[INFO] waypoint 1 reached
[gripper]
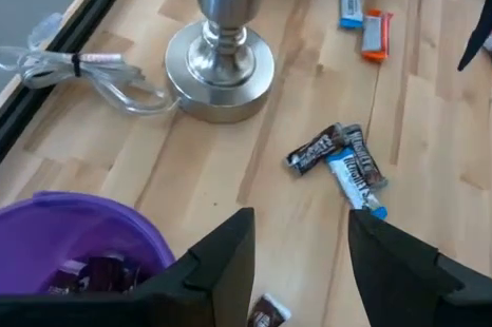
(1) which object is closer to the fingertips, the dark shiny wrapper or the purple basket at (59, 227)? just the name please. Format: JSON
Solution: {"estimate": "purple basket"}
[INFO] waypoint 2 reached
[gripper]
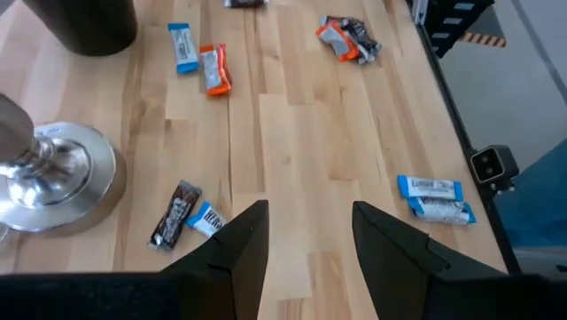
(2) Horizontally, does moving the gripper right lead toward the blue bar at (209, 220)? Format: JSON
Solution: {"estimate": false}
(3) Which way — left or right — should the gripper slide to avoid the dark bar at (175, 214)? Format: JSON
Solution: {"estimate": "right"}
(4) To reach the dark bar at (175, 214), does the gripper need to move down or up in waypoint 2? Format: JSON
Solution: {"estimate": "down"}
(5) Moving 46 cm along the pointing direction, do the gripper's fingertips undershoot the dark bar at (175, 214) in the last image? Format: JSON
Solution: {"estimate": false}
